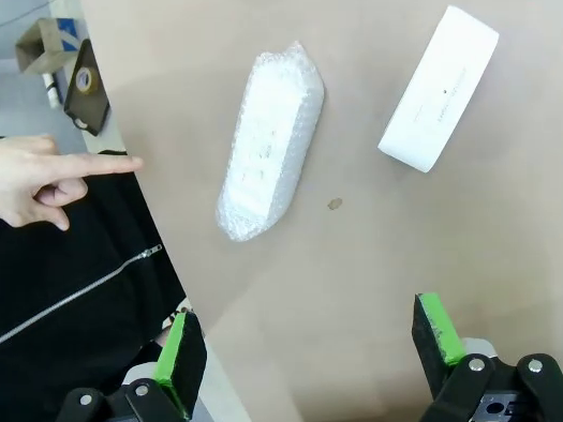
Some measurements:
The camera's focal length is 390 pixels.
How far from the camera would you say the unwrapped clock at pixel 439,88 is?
27.1 centimetres.

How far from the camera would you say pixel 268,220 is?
35.8 centimetres.

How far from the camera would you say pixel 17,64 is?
148.8 centimetres.

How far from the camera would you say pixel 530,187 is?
33.0 centimetres.

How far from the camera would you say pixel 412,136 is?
29.1 centimetres.

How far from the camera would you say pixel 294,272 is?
44.8 centimetres.

